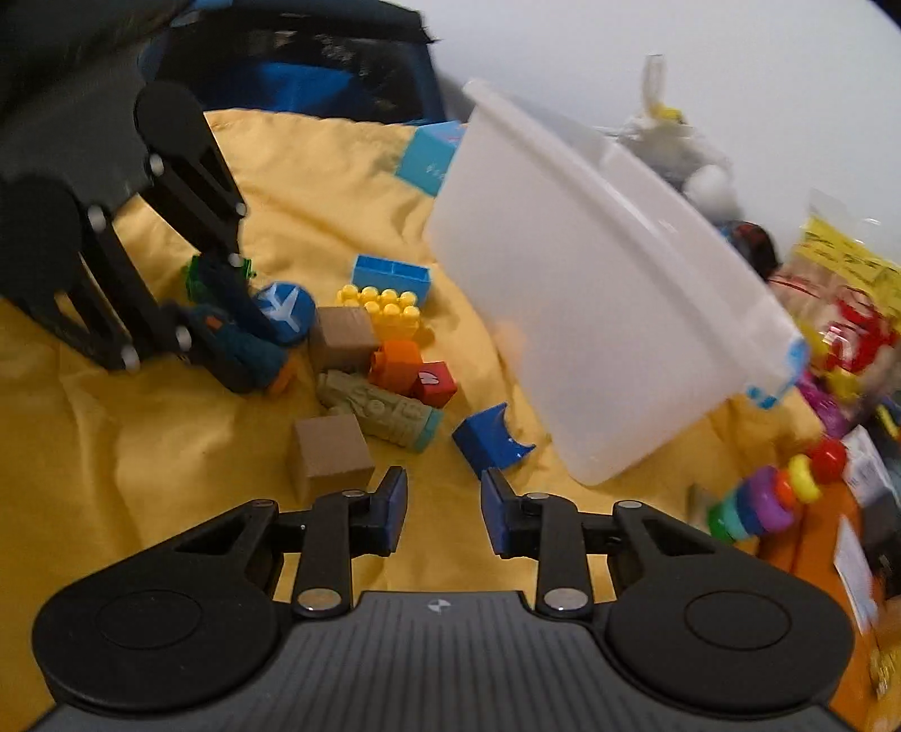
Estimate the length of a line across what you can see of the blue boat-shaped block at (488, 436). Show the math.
Physical size ≈ 3.6 cm
Edge pixels: (474, 413), (509, 468)
Apparent size = √((509 - 474)² + (468 - 413)²) = 65 px
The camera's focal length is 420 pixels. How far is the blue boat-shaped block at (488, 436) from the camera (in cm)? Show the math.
Distance from the camera = focal length × physical size / apparent size = 420 × 3.6 / 65 = 23.3 cm
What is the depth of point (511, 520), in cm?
10.0
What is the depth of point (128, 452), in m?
0.148
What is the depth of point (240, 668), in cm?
3.7
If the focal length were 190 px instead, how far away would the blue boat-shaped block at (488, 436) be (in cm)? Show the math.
Distance from the camera = focal length × physical size / apparent size = 190 × 3.6 / 65 = 10.5 cm
